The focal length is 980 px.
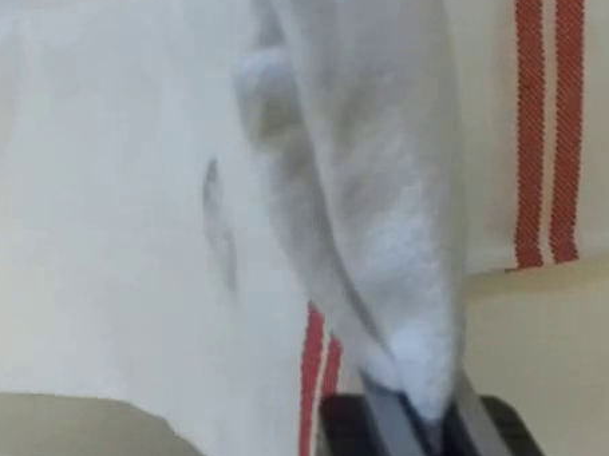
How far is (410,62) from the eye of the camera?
0.541ft

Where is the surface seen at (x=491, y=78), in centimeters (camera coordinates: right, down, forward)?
(6.9, -5.5, 38.2)

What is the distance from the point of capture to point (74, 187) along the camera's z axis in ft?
1.282

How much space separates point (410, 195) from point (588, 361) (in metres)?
0.312

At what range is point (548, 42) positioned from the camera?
0.377 m

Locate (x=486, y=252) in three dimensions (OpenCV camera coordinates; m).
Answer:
(0.075, 0.011, 0.416)

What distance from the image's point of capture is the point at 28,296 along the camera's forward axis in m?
0.406

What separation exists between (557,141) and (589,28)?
0.144 feet

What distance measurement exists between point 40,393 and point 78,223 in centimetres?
8.1

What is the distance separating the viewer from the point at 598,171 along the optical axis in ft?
1.330

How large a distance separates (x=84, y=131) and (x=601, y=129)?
0.201 metres

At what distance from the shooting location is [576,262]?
0.429 m

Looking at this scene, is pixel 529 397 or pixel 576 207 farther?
pixel 529 397

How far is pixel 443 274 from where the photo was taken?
173mm

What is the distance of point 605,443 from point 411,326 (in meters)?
0.342

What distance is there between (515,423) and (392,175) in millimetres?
47

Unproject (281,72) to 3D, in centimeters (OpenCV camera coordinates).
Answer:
(-0.4, -2.5, 16.4)

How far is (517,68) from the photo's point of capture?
0.381 meters

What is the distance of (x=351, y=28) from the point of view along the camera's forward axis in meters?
0.162
